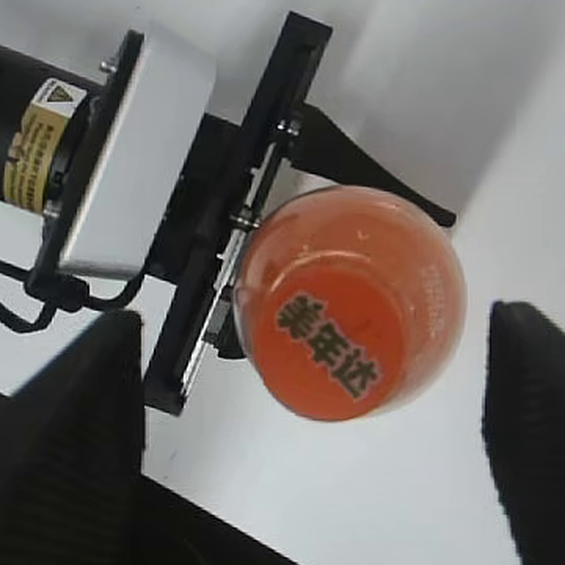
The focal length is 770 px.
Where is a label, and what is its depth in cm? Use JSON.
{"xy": [57, 99], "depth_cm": 27.6}
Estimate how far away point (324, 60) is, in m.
0.37
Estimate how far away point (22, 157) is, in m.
0.27
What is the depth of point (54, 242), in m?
0.22
